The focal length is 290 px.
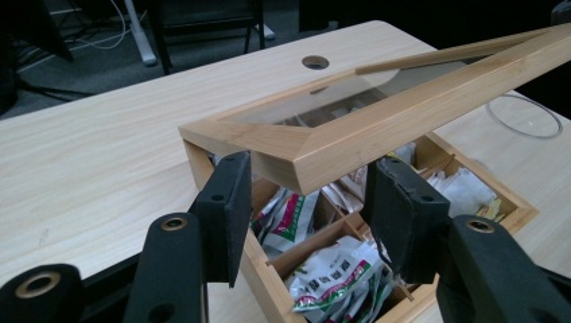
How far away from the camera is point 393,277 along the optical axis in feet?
0.66

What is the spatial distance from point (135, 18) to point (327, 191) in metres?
1.90

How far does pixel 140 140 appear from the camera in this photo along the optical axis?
0.38 m

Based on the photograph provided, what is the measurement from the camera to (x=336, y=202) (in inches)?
10.13

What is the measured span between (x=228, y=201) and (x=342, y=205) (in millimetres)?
198

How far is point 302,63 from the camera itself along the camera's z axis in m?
0.53

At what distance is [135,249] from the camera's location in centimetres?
28.4

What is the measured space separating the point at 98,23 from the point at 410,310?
2.36 metres

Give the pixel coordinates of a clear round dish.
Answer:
[524, 116]

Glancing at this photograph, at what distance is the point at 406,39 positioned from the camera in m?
0.60

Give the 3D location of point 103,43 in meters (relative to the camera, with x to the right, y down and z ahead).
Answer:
(-1.102, -0.713, 1.751)

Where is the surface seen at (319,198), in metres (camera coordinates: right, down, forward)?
(0.029, 0.031, 0.249)

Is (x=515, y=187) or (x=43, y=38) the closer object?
(x=515, y=187)

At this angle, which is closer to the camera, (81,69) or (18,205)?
(18,205)

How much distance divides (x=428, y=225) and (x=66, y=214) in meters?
0.36

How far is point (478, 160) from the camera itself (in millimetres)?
382

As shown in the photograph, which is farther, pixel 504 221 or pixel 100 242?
pixel 100 242

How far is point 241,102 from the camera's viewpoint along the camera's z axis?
443mm
